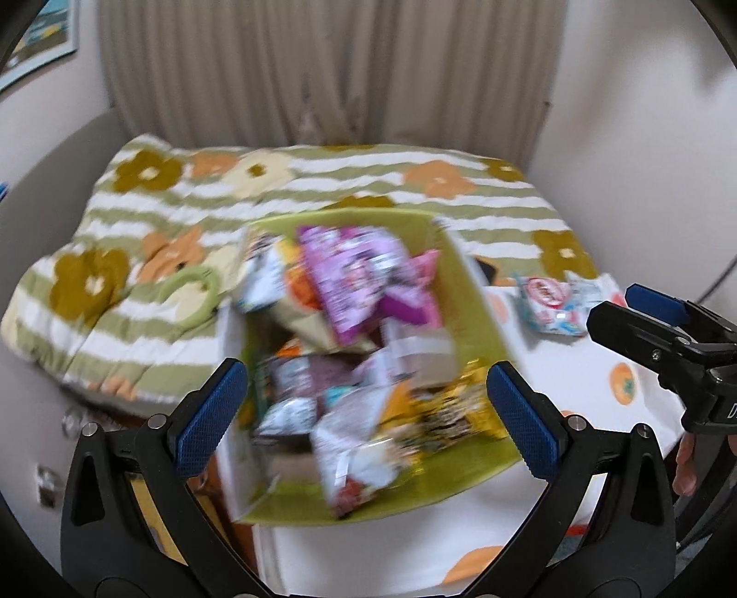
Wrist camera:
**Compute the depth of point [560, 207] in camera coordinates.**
Close to 117.8 cm.

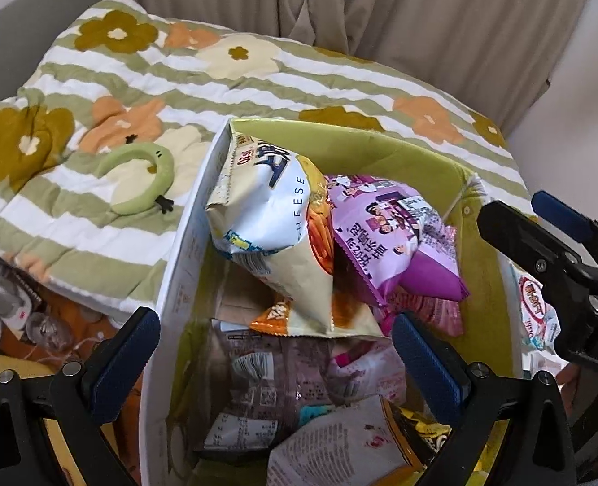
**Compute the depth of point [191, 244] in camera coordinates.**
Close to 17.5 cm.

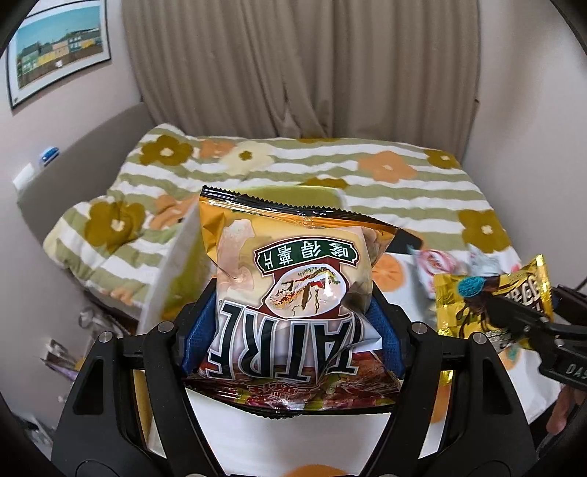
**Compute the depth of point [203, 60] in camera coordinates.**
Close to 105.9 cm.

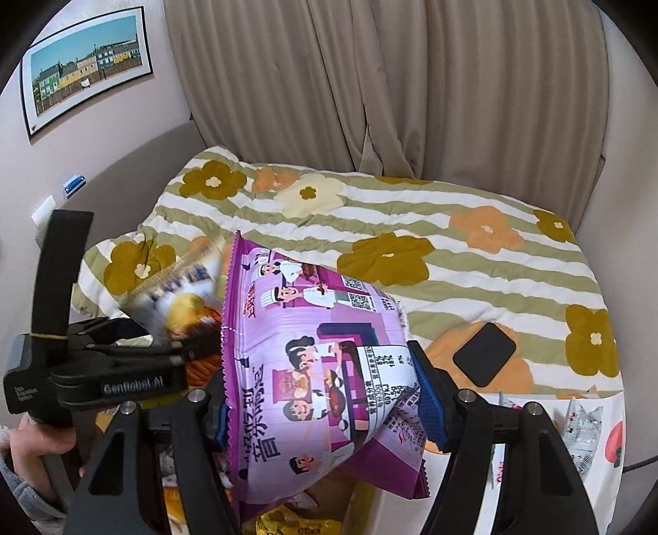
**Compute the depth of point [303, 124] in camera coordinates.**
Close to 113.8 cm.

